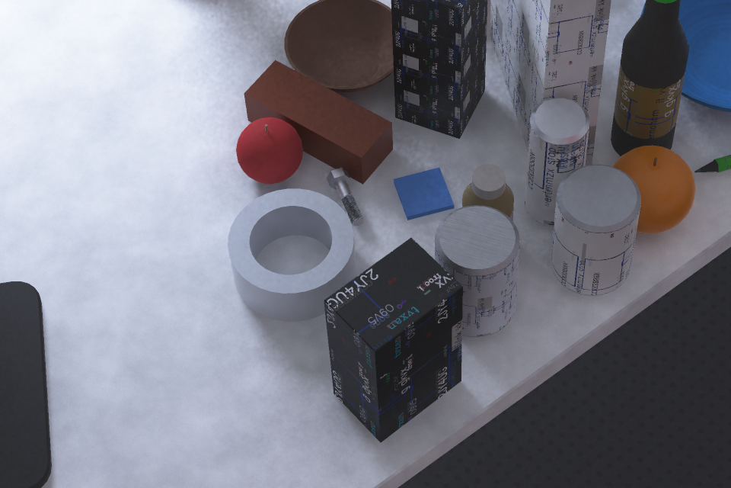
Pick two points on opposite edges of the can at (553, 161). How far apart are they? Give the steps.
Real span ≈ 5.2 cm
Edge pixels: (528, 159), (585, 164)
Span in pixels = √((585 - 528)² + (164 - 159)²) = 57 px
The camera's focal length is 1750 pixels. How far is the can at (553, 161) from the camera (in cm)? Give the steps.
Depth = focal length × real span / span in pixels = 1750 × 5.2 / 57 = 159.6 cm
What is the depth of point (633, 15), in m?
1.793
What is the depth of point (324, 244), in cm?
164.9
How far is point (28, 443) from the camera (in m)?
1.532
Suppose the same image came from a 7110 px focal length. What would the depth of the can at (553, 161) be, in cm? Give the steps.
Depth = focal length × real span / span in pixels = 7110 × 5.2 / 57 = 648.6 cm
